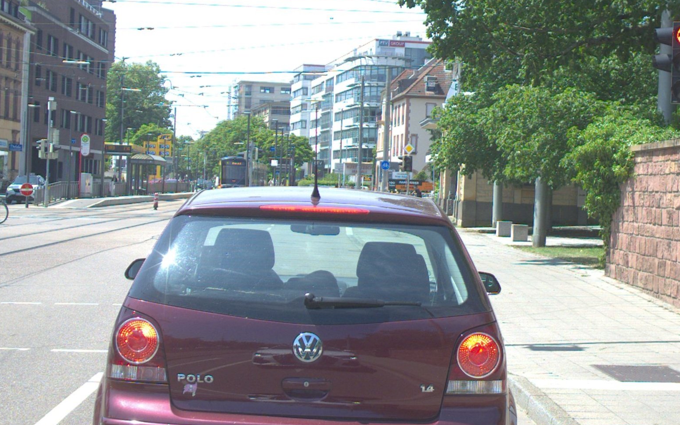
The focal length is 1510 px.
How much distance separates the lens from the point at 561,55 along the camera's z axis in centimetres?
2910

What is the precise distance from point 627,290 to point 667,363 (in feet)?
27.0

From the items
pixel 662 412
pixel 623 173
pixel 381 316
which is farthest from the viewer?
pixel 623 173

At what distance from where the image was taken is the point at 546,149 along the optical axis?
4004 centimetres

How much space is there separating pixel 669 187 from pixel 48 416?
41.6 feet

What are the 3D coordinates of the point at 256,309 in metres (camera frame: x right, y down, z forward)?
(-0.32, 0.37, 5.79)

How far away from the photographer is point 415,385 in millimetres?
5442

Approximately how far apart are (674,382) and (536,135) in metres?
29.2

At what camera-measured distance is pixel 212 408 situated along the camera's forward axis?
17.8 feet

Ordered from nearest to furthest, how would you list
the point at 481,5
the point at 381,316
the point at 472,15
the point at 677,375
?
the point at 381,316, the point at 677,375, the point at 481,5, the point at 472,15

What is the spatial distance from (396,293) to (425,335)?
0.42 meters

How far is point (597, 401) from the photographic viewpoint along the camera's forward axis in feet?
33.7

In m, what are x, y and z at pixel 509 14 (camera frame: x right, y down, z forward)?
(2.95, -3.43, 26.19)

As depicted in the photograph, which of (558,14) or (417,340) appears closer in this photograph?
(417,340)

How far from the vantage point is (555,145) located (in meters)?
40.2

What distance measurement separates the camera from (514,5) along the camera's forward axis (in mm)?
26082

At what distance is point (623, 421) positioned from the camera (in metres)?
9.35

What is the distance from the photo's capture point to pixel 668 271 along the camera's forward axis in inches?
793

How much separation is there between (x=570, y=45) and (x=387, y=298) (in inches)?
983

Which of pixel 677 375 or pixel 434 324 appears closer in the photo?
pixel 434 324

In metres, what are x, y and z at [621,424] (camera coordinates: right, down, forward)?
(1.73, 1.30, 9.25)

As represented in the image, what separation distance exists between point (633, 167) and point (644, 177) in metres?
0.21

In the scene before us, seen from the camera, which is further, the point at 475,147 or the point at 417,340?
the point at 475,147
